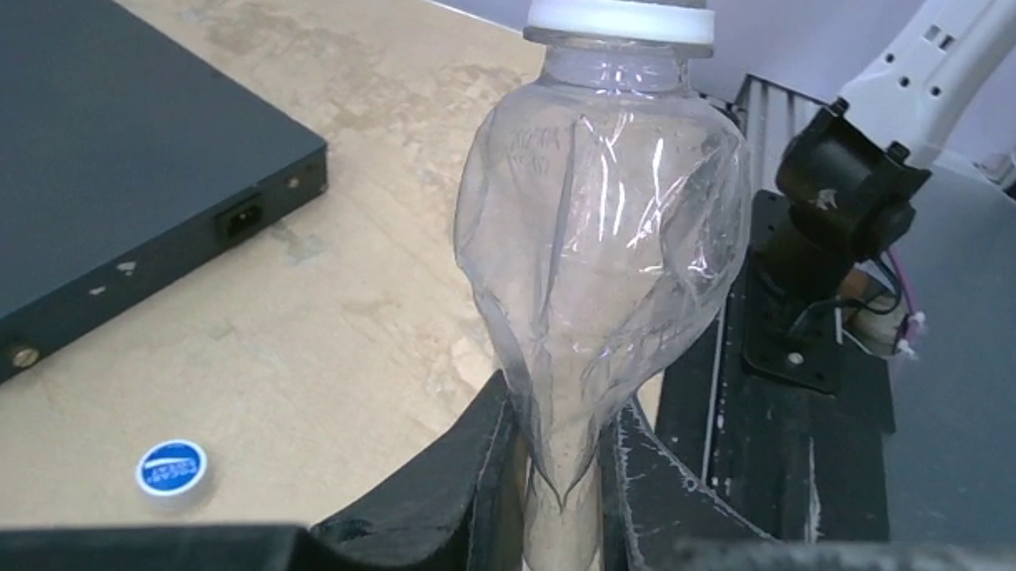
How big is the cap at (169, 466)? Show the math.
True size ≈ 3.3 cm
Edge pixels: (151, 448), (199, 496)
Size in pixels = sqrt((199 - 151)^2 + (496 - 448)^2) = 68 px
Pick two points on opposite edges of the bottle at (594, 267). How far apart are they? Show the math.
True size ≈ 4.9 cm
Edge pixels: (453, 230), (724, 301)
Size in pixels = sqrt((724 - 453)^2 + (301 - 230)^2) = 280 px
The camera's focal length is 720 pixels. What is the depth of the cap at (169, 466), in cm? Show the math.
Distance = focal length * true size / size in pixels = 720 * 3.3 / 68 = 34.9 cm
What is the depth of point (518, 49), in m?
0.70
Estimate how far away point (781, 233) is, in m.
0.52
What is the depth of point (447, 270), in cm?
48.4
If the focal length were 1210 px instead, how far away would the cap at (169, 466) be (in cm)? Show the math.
Distance = focal length * true size / size in pixels = 1210 * 3.3 / 68 = 58.7 cm
